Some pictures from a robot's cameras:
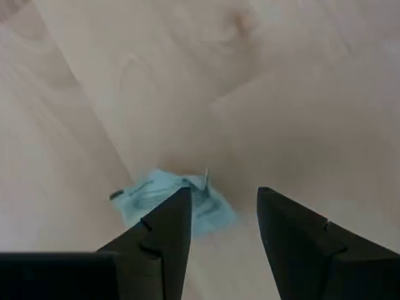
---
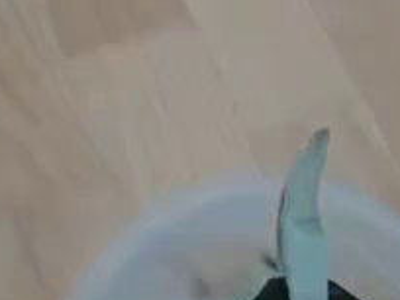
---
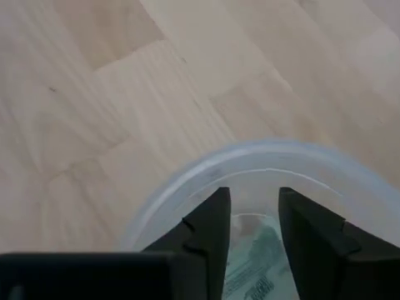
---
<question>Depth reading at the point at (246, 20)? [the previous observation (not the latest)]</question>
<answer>around 24 centimetres</answer>
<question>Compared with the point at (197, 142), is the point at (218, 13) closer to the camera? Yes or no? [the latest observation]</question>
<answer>no</answer>
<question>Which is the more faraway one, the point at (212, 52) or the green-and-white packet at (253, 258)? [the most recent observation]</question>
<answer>the point at (212, 52)</answer>
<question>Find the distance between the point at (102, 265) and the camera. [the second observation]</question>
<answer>around 20 centimetres</answer>
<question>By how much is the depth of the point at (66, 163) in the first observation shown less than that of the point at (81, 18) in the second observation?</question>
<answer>10 centimetres</answer>
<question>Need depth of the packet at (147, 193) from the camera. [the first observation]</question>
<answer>around 13 centimetres</answer>
